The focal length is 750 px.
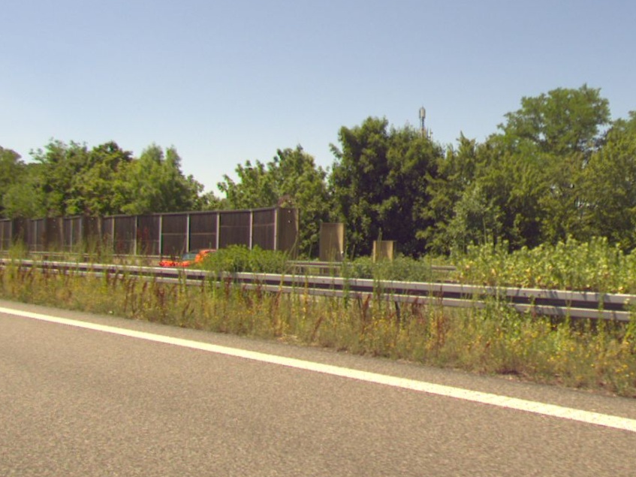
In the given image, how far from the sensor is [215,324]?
12.2 meters

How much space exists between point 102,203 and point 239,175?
17.9 meters

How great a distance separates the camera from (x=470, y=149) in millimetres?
41677

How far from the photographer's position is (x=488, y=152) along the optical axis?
41154 mm

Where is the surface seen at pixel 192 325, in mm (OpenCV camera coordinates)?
(-1997, 1390, 12898)

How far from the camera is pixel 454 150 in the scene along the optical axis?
143ft

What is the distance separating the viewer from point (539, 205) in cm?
3604

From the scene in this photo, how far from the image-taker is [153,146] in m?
69.2

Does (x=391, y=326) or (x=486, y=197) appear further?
(x=486, y=197)

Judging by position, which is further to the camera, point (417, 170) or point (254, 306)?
point (417, 170)

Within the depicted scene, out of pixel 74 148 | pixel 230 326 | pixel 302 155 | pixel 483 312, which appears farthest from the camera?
pixel 74 148

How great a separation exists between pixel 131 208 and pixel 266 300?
170 ft

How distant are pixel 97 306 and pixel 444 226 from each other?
29.1 meters

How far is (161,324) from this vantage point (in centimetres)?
1324

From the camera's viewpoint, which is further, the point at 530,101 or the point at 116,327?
the point at 530,101

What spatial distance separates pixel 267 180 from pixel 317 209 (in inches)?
354

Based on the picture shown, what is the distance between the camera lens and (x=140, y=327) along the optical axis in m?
12.6

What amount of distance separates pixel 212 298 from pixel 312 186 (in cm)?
3371

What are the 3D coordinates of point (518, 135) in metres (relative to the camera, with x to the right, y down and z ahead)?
(11.98, -5.98, 43.46)

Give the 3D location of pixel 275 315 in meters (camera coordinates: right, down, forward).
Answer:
(-0.65, 1.20, 12.46)

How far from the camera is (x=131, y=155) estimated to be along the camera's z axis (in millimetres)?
75948

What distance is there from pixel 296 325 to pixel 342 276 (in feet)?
4.44

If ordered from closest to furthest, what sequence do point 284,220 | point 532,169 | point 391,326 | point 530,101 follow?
1. point 391,326
2. point 532,169
3. point 530,101
4. point 284,220
